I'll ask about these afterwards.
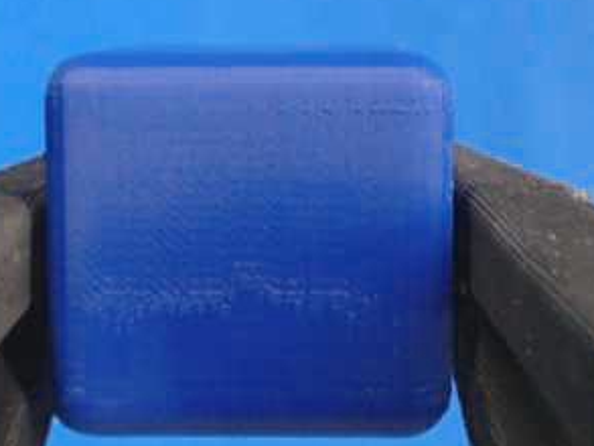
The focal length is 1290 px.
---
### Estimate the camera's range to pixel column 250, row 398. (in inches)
4.7 inches.

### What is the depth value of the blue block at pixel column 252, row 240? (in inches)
4.7 inches.

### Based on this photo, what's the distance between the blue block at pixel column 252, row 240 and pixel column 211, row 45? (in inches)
9.4 inches.

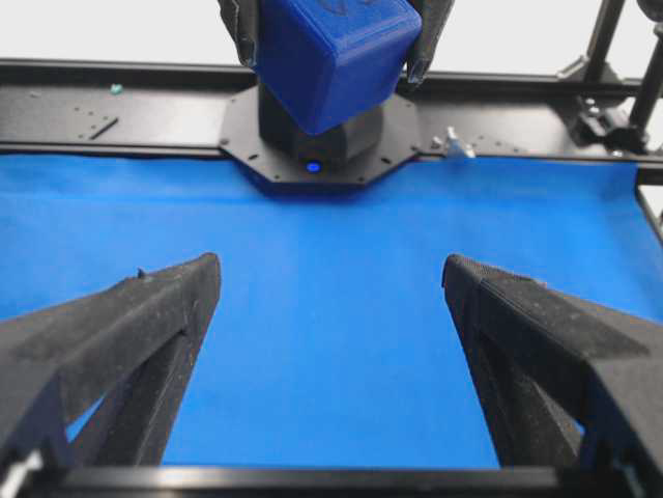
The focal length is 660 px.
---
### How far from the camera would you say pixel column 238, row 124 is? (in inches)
26.1 inches.

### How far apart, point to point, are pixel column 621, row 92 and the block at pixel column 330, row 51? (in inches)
21.5 inches.

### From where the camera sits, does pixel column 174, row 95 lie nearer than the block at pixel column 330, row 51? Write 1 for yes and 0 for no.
0

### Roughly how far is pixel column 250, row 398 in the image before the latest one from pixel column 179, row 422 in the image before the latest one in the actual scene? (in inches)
0.3 inches.

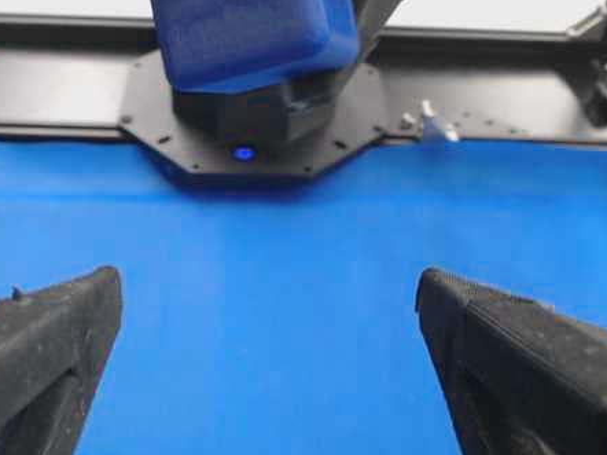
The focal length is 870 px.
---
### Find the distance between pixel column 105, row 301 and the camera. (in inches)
6.1 inches.

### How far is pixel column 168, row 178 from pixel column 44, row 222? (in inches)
3.6 inches.

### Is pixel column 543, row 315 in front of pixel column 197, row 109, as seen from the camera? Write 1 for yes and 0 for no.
1

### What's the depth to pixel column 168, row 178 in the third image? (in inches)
24.5 inches.

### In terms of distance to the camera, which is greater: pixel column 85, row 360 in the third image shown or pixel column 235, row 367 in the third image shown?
Pixel column 235, row 367 in the third image shown.

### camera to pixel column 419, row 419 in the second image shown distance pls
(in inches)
17.9 inches.

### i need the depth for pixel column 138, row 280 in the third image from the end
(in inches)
4.7 inches.

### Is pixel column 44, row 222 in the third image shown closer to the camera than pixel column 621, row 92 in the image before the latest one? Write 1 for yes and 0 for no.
1

